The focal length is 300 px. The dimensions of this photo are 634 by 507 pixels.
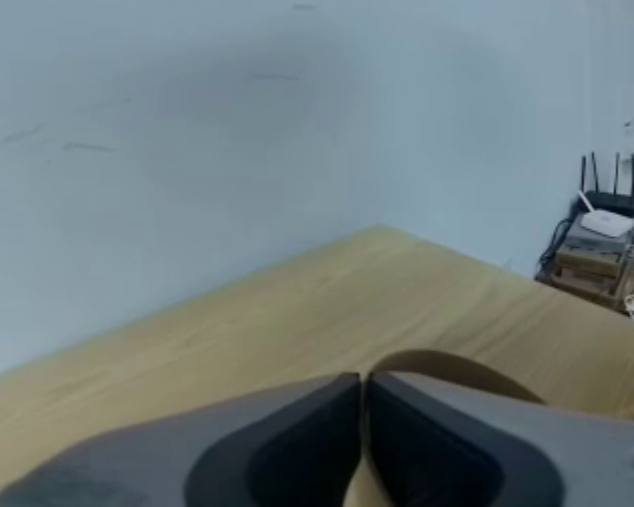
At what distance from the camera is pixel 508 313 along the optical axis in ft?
0.761

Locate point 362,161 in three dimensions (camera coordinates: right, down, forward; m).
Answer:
(0.061, -0.126, 0.396)

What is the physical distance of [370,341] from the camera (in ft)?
0.808

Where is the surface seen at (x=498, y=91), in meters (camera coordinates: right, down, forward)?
(0.348, -0.310, 0.468)

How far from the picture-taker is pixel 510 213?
0.596 metres

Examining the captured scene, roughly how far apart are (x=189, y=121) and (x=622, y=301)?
45.27 inches

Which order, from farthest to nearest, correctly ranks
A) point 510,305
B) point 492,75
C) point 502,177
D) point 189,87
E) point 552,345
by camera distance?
point 502,177 > point 492,75 > point 189,87 > point 510,305 > point 552,345

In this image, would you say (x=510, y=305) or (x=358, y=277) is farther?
(x=358, y=277)

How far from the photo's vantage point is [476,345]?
0.213 meters

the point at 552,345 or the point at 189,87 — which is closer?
the point at 552,345

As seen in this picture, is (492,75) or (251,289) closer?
(251,289)

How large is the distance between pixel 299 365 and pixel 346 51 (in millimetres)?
361

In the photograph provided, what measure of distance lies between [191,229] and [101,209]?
97 mm

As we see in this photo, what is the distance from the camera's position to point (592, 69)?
0.642 m

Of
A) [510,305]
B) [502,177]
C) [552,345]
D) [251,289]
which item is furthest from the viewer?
[502,177]

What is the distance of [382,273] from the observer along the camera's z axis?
0.328m

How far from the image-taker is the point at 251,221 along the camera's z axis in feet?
1.172

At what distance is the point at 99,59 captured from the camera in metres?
0.226

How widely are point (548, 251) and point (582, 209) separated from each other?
218mm

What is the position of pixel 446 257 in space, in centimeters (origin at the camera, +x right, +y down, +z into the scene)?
(14.8, 0.7, 32.9)

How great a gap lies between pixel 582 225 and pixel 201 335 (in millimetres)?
1027

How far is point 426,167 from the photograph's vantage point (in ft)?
1.474

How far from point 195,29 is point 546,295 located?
0.438 metres
